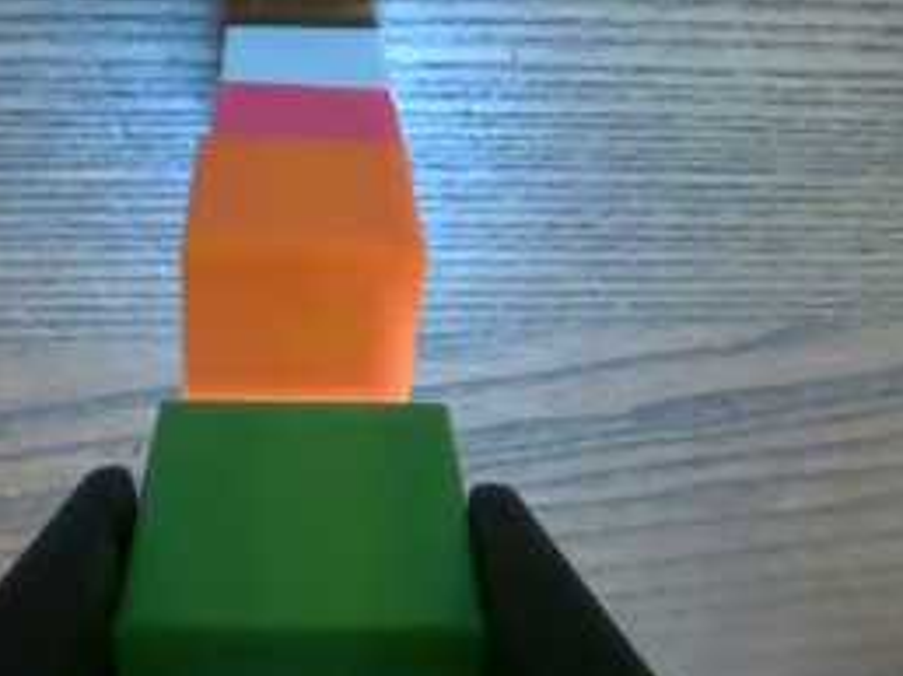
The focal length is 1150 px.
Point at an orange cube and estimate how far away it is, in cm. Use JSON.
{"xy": [306, 239], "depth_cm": 12.7}
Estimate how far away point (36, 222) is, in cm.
20.6
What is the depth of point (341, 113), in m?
0.16
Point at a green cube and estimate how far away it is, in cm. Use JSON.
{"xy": [295, 625], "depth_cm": 7.8}
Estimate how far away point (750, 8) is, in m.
0.19
